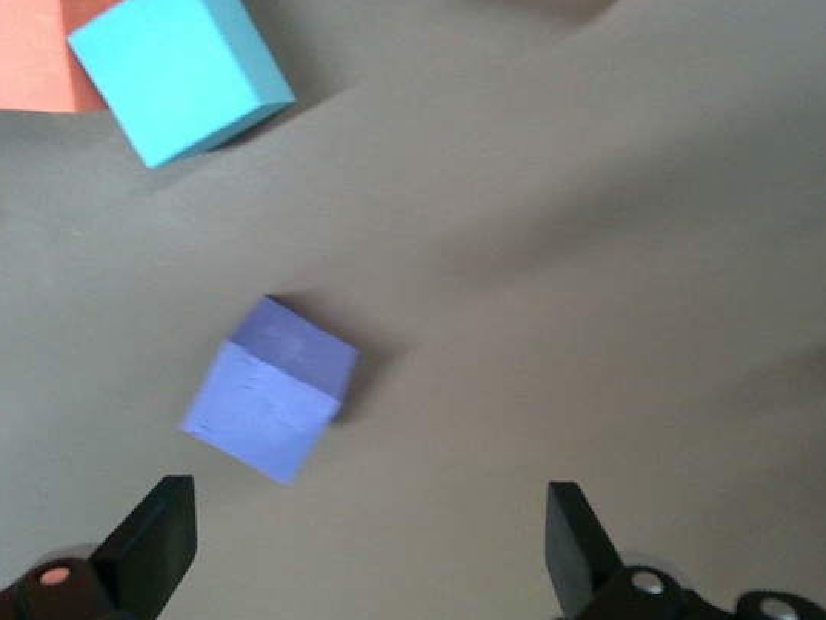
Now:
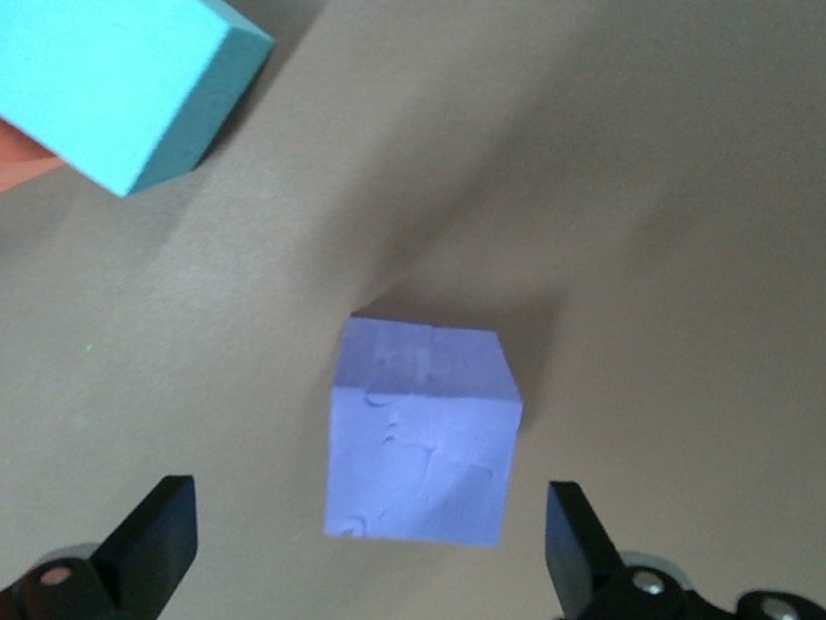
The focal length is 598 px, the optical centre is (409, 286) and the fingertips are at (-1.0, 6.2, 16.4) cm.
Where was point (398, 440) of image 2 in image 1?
[254, 390]
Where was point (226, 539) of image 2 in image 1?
[110, 404]
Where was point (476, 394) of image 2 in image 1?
[315, 385]
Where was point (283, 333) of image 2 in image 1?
[215, 285]
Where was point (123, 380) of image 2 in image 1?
[89, 266]
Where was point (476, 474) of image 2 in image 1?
[293, 433]
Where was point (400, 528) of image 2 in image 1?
[232, 446]
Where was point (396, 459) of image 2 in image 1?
[247, 401]
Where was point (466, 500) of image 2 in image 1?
[280, 447]
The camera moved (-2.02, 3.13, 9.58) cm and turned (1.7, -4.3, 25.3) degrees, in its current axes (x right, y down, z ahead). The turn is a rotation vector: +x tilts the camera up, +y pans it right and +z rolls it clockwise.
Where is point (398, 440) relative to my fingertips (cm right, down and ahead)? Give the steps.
In image 1: (254, 390)
Lens distortion: small
Without the rotation = (254, 390) rotated by (-1.7, 4.3, -25.3) degrees = (361, 453)
Disparity in x = 361 - 398 = -37 px
Pixels from centre = 361 - 409 = -48 px
Depth = (focal length * move right - pixels from centre * move ahead) / disparity = (598 * (-2.02) - (-48) * 9.58) / (-37) = (-1207.96 - (-459.84)) / (-37) = -748.12 / (-37) = 20.2 cm
Right of the camera = (x - centre x) * depth / focal length = (398 - 409) * 20.2 / 598 = -0.4 cm
Down from the camera = (y - centre y) * depth / focal length = (440 - 286) * 20.2 / 598 = 5.2 cm
From the fingertips = (right, down, depth) - fingertips = (-0.4, 5.2, 20.2) - (-1.0, 6.2, 16.4) = (0.6, -1.0, 3.8) cm
Between the fingers? no
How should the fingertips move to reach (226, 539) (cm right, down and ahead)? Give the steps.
In image 1: (110, 404)
Lens distortion: small, but the parallax is too slight for a reliable depth
Depth by eye ≈ 28.1 cm
Right of the camera ≈ -8.7 cm
Down from the camera ≈ 12.0 cm
From the fingertips = (right, down, depth) - fingertips = (-8.7, 12.0, 28.1) - (-1.0, 6.2, 16.4) = (-7.7, 5.8, 11.7) cm
Between the fingers? no
